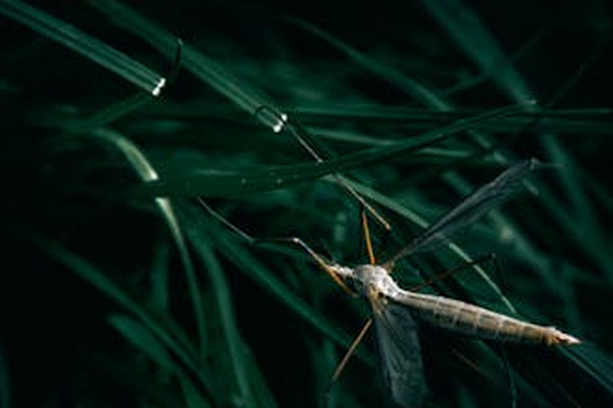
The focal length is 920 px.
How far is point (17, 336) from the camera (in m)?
0.11
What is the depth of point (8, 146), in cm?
10.5
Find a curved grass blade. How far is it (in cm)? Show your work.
Pixel: (306, 170)
Edges: (138, 192), (518, 107)
Size in pixels = sqrt((518 - 138)^2 + (192 - 107)^2) = 389 px
Actual size: about 3.8 cm
Distance = focal length * actual size / size in pixels = 920 * 3.8 / 389 = 9.0 cm
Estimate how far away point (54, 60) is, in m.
0.11
